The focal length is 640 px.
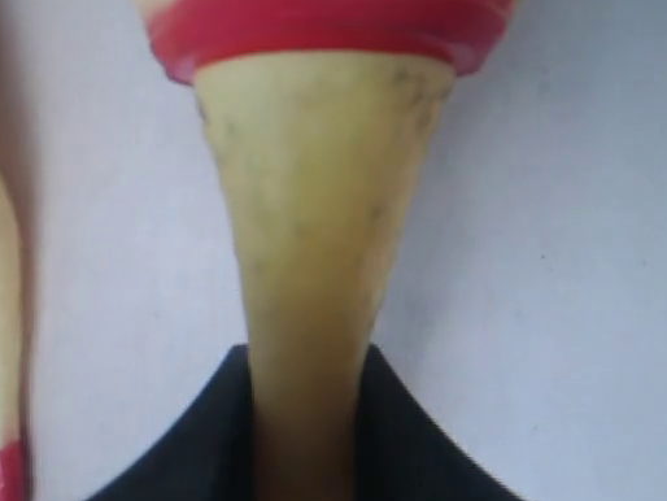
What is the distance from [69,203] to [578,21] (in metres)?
0.169

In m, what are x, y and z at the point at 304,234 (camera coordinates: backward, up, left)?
(-0.089, 0.002, 0.004)

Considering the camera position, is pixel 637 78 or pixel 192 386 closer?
pixel 637 78

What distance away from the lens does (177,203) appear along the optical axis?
0.679 ft

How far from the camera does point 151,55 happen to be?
0.204 m

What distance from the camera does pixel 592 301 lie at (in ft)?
0.581

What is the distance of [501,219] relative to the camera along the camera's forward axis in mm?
181

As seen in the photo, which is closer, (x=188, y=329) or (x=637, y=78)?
(x=637, y=78)

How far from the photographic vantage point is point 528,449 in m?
0.185

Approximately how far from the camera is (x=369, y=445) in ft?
0.286

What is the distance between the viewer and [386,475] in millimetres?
78

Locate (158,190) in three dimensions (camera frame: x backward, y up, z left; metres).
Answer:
(-0.208, 0.020, 0.058)

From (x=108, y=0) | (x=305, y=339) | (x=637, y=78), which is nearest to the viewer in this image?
(x=305, y=339)

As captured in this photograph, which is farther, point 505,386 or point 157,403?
point 157,403

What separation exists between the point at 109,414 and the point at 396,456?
16.6cm

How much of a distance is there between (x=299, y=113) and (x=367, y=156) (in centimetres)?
1.1

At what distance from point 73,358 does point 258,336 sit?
151 mm

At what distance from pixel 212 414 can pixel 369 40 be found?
0.055 metres

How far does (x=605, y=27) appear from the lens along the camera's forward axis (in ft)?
0.556

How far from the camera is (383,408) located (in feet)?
0.304

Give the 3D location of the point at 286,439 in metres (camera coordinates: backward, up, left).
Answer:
(-0.098, -0.028, 0.007)

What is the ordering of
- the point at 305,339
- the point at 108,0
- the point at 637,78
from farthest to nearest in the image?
1. the point at 108,0
2. the point at 637,78
3. the point at 305,339

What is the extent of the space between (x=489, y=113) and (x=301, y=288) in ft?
0.357
